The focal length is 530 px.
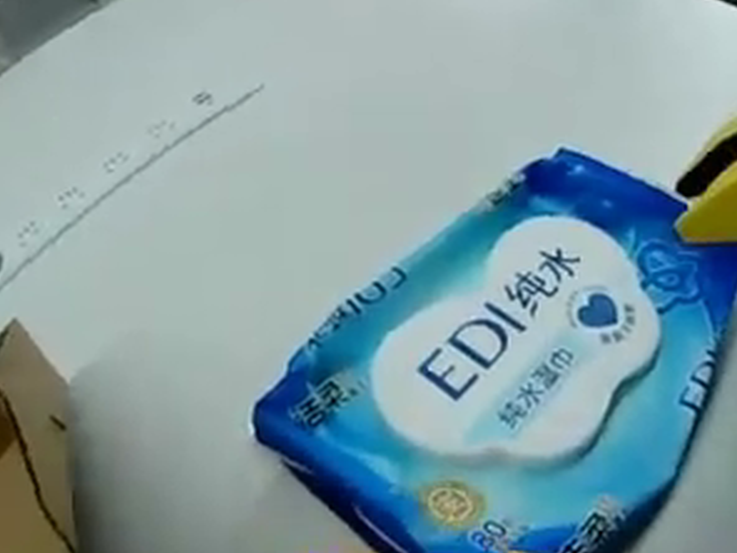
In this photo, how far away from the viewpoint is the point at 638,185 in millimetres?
194

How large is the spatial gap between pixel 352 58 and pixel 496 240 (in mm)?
255

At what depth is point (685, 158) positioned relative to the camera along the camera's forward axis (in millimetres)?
259

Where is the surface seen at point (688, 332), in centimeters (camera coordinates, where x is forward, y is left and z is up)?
(15.7, -11.0, -1.8)

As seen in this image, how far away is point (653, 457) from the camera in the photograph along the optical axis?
0.448 ft

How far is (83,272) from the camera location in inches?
11.09

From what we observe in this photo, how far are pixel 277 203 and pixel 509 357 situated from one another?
168 millimetres

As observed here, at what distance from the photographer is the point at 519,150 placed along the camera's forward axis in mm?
281

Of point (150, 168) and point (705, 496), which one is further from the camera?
point (150, 168)

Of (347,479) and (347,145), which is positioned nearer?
(347,479)

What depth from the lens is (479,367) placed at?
16.0cm

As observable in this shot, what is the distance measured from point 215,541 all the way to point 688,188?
22.9 centimetres

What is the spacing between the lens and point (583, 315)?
0.167 meters

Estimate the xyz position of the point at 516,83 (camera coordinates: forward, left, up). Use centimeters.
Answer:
(33.0, -9.5, 13.2)

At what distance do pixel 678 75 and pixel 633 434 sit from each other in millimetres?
305

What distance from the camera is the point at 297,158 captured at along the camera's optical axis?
0.308 meters

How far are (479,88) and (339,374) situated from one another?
24.0cm

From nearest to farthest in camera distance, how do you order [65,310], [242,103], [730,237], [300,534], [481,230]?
[730,237], [300,534], [481,230], [65,310], [242,103]

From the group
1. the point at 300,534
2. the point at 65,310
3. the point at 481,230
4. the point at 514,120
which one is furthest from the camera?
the point at 514,120

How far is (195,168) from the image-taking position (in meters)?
0.324

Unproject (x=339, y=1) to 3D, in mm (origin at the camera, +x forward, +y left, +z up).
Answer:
(486, 37, 280)

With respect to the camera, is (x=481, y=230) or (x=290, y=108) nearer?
(x=481, y=230)
